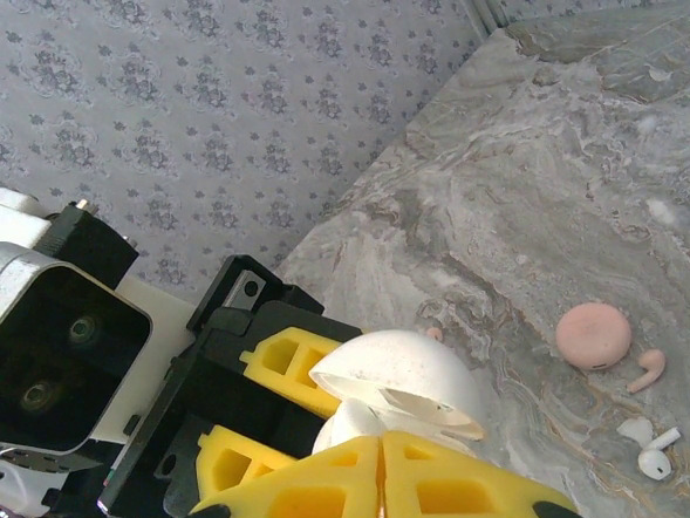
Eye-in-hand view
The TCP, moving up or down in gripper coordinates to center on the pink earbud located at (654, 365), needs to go 99 mm down.
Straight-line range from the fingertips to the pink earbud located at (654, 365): 263 mm.
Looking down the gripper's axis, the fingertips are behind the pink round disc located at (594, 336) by 195 mm.
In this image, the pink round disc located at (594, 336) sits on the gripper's right.
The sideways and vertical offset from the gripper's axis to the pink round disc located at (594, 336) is 149 mm to the right and 95 mm down.
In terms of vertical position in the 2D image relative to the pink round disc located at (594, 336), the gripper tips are further down.
